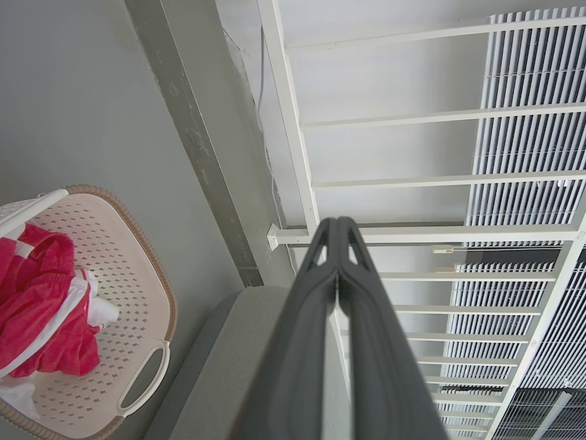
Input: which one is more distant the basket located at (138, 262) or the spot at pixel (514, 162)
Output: The spot at pixel (514, 162)
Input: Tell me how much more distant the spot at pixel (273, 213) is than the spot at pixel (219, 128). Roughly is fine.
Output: Approximately 34 cm
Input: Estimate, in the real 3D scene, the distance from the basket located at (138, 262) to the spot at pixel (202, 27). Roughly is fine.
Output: Approximately 57 cm
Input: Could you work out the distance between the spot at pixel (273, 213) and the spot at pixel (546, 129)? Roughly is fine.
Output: Approximately 86 cm
